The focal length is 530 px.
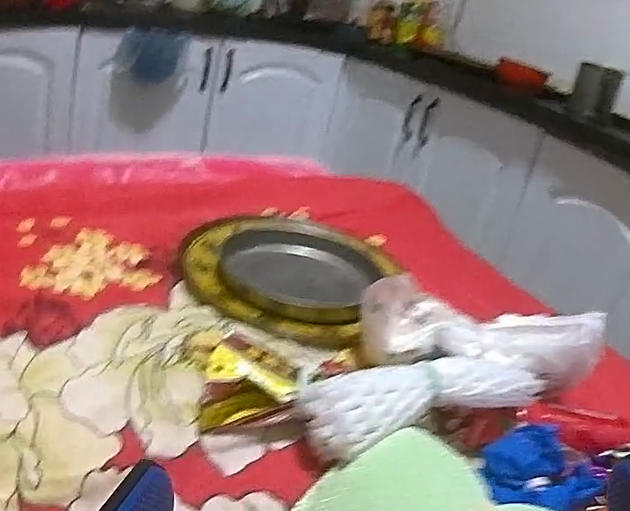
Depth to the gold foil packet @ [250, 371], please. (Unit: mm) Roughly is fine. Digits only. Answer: 274
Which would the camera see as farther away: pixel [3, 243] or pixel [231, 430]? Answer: pixel [3, 243]
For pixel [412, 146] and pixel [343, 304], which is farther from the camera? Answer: pixel [412, 146]
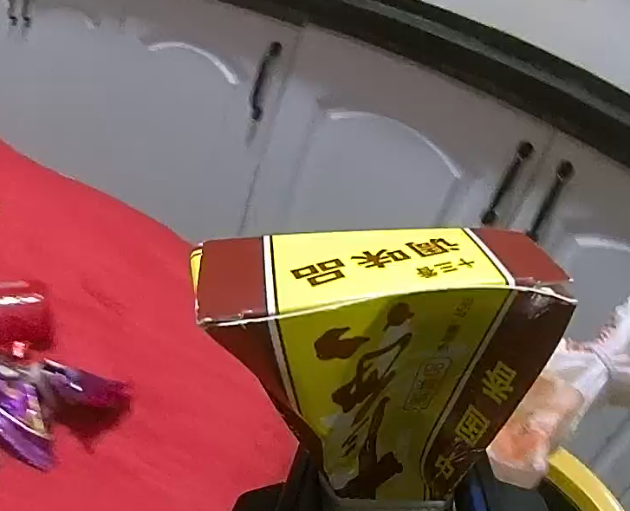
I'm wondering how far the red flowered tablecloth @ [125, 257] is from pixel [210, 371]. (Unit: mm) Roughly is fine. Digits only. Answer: 108
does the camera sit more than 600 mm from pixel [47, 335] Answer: No.
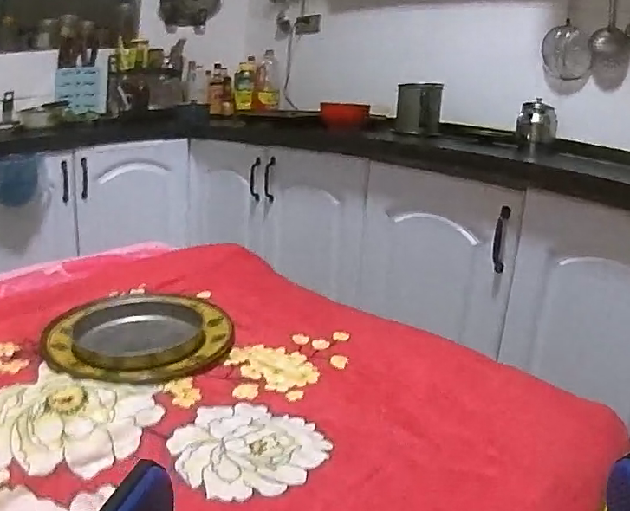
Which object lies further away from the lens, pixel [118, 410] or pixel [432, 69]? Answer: pixel [432, 69]
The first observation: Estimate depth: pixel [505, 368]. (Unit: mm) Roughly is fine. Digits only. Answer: 288
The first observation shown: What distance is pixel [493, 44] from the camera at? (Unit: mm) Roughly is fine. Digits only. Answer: 1763
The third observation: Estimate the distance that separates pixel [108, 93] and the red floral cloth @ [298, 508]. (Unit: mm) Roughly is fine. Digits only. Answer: 2122
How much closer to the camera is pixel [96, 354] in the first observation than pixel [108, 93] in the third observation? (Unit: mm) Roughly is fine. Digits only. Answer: 1758
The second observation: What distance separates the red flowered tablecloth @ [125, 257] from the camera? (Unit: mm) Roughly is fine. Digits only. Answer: 333
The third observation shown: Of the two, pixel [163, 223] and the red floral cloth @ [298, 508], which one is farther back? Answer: pixel [163, 223]
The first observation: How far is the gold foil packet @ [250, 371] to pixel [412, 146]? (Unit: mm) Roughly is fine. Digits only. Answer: 1196
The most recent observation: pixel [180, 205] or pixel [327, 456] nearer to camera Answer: pixel [327, 456]
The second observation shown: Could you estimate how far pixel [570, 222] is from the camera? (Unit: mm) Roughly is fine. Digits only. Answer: 636
